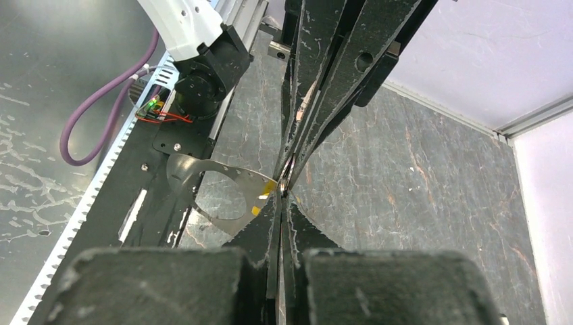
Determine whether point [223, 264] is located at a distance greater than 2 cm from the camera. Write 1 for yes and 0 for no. 1
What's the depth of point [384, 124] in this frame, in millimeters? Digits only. 611
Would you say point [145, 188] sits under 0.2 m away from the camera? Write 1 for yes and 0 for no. 0
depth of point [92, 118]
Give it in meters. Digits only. 0.408
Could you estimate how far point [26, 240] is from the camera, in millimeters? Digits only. 331
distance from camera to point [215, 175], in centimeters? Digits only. 44.2
